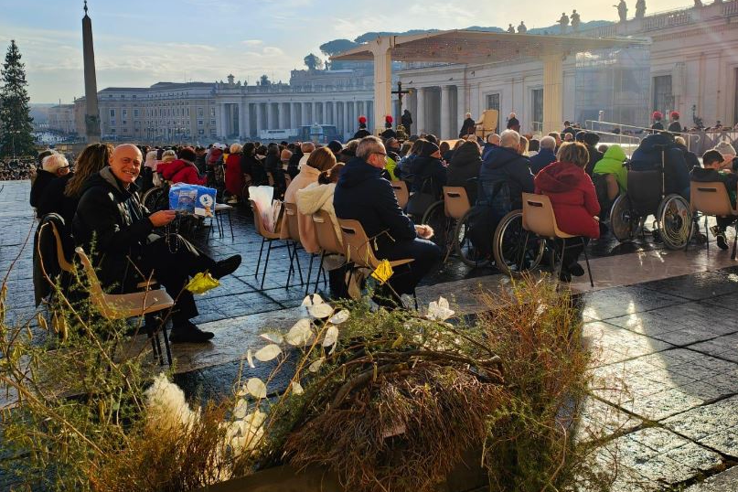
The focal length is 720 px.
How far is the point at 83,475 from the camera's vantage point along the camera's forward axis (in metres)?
1.86

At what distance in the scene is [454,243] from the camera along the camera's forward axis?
7.97 meters

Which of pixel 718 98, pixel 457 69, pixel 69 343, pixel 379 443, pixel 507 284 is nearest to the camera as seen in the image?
pixel 379 443

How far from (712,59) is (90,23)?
29.8 meters

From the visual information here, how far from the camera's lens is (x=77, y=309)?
436cm

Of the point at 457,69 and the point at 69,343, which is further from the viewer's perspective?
the point at 457,69

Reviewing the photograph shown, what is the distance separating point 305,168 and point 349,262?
1396mm

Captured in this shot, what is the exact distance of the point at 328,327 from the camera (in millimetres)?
2073

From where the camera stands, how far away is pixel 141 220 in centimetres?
464

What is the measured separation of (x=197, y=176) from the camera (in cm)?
1040

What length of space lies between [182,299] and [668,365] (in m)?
3.32

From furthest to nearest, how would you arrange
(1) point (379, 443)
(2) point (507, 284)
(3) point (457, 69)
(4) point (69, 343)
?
(3) point (457, 69)
(2) point (507, 284)
(4) point (69, 343)
(1) point (379, 443)

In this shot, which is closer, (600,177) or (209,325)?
(209,325)

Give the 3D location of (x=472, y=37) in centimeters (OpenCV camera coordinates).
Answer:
(274, -551, 1904)

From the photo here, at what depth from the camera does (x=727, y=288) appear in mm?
6554

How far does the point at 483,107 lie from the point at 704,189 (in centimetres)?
4124

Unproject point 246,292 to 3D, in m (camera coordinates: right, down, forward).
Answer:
(-1.17, 0.44, 6.81)

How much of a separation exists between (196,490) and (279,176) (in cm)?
1204

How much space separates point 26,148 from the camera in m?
73.5

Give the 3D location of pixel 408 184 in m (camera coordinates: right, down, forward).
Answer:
(0.53, -0.83, 9.70)

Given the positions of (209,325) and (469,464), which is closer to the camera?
(469,464)

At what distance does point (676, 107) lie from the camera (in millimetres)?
34428

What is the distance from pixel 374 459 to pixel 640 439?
210 cm
